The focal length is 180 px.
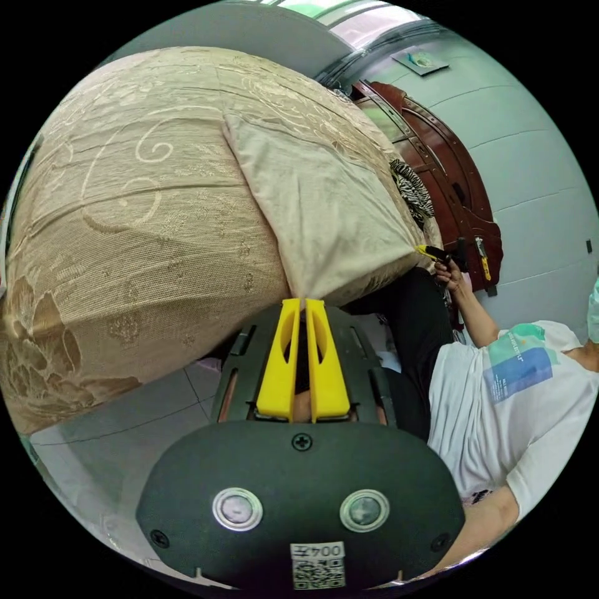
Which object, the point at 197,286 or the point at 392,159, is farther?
the point at 392,159

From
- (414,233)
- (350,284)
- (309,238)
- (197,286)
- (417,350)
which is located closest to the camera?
(197,286)

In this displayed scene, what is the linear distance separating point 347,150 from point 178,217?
719 millimetres

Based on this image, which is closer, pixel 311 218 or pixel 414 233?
pixel 311 218

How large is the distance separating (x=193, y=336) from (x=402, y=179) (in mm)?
1427

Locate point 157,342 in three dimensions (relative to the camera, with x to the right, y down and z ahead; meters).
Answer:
(-0.171, 0.044, 0.161)

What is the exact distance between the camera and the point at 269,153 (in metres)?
0.27

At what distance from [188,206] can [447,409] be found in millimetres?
614

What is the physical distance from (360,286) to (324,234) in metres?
0.19

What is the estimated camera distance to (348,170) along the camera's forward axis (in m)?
0.47

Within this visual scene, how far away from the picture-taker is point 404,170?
0.90 metres

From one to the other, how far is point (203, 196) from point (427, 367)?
2.131 ft

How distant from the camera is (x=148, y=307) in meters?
0.14

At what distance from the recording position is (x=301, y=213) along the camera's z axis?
0.935ft

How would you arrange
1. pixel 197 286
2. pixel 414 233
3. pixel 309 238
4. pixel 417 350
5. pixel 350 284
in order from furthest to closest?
1. pixel 414 233
2. pixel 417 350
3. pixel 350 284
4. pixel 309 238
5. pixel 197 286

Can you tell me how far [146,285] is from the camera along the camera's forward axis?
0.14m

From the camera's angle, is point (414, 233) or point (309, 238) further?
point (414, 233)

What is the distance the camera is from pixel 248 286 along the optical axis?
0.731 feet

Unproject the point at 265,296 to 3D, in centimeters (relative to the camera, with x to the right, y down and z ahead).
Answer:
(-5.4, -1.2, 24.5)

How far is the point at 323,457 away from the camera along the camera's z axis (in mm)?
43

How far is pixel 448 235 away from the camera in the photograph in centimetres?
106.8

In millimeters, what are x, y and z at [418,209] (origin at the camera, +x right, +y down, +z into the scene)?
(782, -646, 941)

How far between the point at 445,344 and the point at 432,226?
1066 mm
